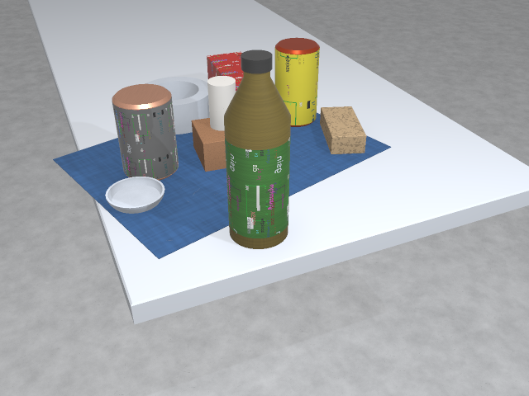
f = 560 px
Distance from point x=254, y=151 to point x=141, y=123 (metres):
0.200
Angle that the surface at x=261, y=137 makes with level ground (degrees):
90
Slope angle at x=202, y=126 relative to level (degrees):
0
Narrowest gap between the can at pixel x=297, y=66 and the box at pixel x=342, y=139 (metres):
0.009
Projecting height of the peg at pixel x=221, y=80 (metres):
0.065
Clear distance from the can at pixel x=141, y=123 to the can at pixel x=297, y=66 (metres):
0.186
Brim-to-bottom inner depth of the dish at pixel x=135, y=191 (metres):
0.009
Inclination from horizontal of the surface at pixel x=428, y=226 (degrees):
90
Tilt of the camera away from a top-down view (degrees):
56
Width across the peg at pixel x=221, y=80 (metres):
0.037
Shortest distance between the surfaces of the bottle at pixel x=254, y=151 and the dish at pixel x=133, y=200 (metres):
0.097
